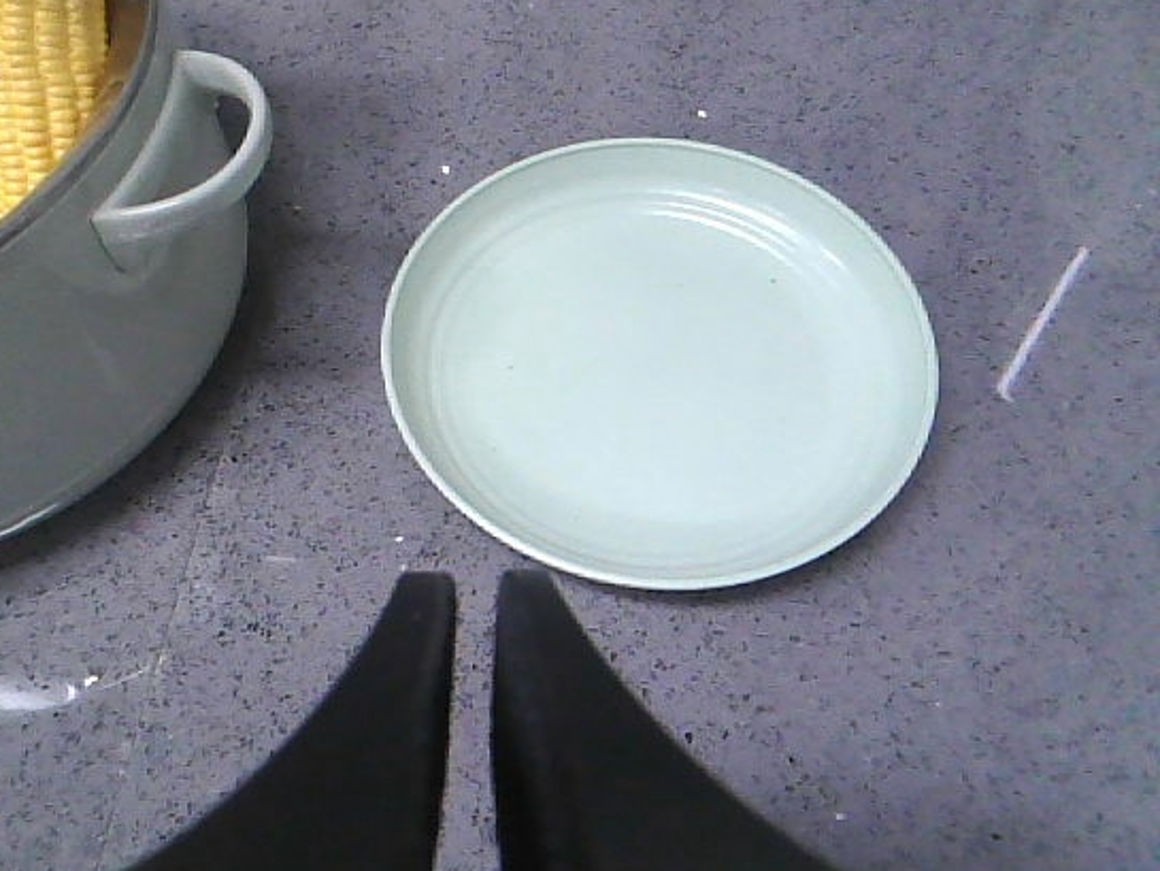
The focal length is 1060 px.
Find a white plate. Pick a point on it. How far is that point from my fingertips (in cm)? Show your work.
Where the fingertips would meet: pixel (480, 649), depth ~ 12.0 cm
White plate: pixel (660, 360), depth ~ 40.2 cm
Ahead = object depth - fingertip depth = 40.2 - 12.0 = 28.2 cm
Right of the fingertips ~ 6.9 cm
Down from the fingertips ~ -3.9 cm
Straight-line distance = sqrt(ahead**2 + right**2 + down**2) = sqrt(28.2**2 + 6.9**2 + (-3.9)**2) = 29.3 cm
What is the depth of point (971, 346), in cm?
41.3
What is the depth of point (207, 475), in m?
0.393
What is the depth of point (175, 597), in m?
0.367
